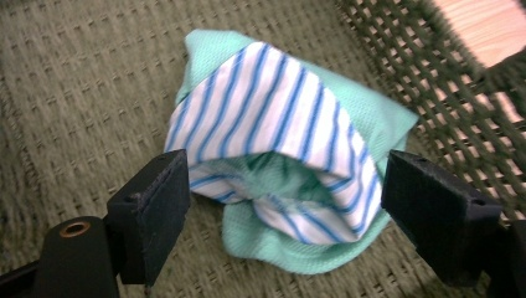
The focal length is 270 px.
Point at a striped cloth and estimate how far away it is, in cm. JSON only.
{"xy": [262, 109], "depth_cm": 15.0}
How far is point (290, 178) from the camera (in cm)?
15.9
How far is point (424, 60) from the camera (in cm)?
17.2
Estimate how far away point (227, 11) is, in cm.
21.5
